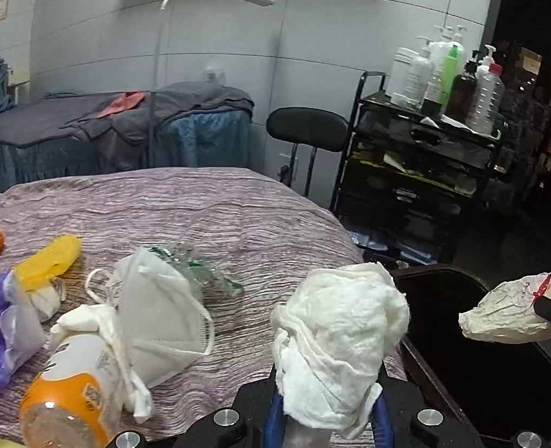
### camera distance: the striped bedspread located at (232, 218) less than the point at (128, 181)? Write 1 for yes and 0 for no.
1

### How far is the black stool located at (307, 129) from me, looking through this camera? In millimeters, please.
1070 millimeters

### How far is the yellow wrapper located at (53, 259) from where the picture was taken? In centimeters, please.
26.0 centimeters

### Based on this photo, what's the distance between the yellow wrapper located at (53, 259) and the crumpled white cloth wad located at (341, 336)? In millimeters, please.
287 millimeters

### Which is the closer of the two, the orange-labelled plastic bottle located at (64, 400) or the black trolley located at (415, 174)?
the orange-labelled plastic bottle

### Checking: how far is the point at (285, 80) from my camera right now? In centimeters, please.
123.8 centimeters

